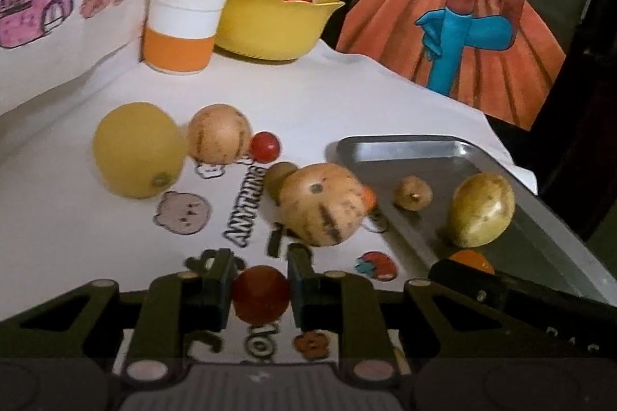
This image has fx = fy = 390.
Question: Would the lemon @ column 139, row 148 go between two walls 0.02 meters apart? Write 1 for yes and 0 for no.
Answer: 0

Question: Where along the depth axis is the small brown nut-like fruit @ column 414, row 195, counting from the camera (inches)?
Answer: 10.8 inches

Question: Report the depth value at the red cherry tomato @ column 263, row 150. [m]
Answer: 0.292 meters

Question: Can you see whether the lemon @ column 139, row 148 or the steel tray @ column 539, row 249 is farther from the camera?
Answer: The steel tray

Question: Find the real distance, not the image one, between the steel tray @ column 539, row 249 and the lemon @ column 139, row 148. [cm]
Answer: 33.5 centimeters

